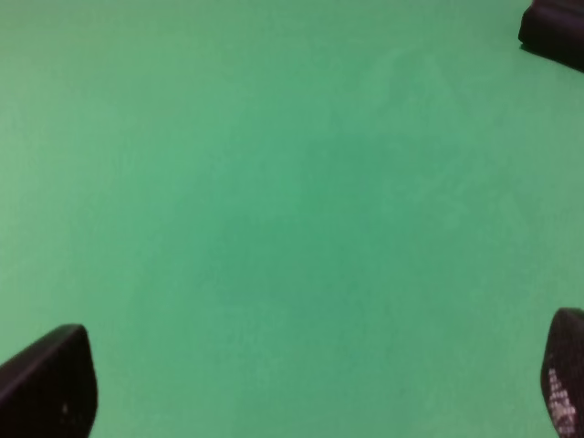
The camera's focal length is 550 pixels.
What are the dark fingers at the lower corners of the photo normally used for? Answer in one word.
Gripping

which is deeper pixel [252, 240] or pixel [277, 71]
Pixel [277, 71]

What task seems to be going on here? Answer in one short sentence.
No clear task can be seen, as the gripper is just open over a mostly empty surface.

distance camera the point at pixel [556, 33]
0.484 metres

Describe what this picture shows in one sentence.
A mostly bare green surface is seen from above, with dark gripper fingers at the two lower corners and part of a black object at the upper right.

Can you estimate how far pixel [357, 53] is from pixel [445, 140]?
0.121 metres

